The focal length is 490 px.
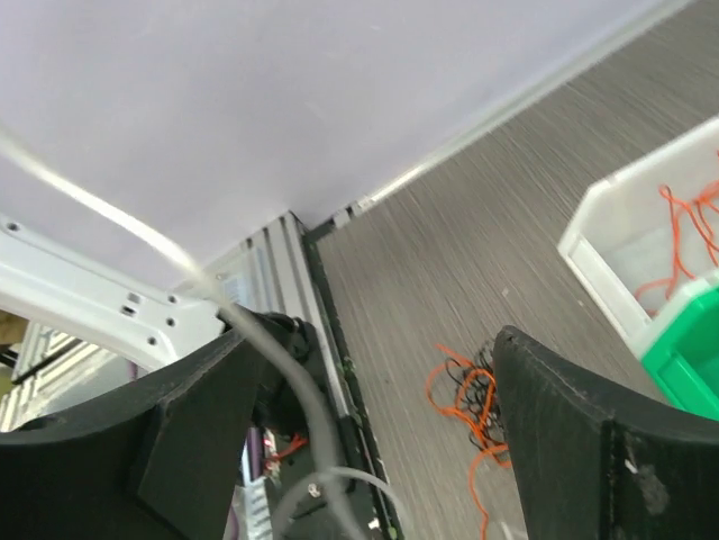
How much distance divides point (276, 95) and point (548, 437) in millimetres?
574

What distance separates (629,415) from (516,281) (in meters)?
0.391

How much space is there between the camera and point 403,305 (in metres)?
0.507

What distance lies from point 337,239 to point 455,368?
257 mm

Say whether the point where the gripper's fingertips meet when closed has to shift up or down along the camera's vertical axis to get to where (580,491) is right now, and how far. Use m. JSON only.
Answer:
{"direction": "down", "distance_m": 0.019}

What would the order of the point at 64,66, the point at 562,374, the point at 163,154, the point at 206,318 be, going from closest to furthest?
the point at 562,374, the point at 206,318, the point at 64,66, the point at 163,154

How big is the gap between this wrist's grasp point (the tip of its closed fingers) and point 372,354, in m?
0.348

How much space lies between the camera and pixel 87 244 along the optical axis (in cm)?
67.1

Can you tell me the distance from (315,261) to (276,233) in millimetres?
91

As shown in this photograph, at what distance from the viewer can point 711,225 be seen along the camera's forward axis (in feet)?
1.245

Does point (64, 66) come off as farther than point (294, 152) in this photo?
No

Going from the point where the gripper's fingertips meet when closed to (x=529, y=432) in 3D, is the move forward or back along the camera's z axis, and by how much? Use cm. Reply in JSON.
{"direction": "back", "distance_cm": 3.9}

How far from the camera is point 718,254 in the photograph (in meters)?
0.365

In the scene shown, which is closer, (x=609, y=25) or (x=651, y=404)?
(x=651, y=404)

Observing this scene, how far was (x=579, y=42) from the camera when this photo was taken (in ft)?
2.117

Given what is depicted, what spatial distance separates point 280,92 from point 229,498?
21.66 inches

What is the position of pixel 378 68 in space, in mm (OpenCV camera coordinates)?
(24, -250, 605)

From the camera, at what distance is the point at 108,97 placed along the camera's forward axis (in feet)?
1.815

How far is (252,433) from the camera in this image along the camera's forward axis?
51.6cm

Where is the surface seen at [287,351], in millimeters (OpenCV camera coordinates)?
(-62, 70, 421)

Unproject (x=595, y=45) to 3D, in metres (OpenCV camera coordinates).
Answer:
(0.303, -0.287, 0.606)

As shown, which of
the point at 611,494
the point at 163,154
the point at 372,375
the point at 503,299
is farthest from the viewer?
the point at 163,154

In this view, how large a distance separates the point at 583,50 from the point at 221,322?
0.598 metres

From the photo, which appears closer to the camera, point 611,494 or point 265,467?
point 611,494

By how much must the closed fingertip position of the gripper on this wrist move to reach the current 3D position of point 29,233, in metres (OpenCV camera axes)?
(-0.224, -0.044, 0.184)

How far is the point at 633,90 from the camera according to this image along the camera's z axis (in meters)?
0.509

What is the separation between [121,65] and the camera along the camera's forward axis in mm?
535
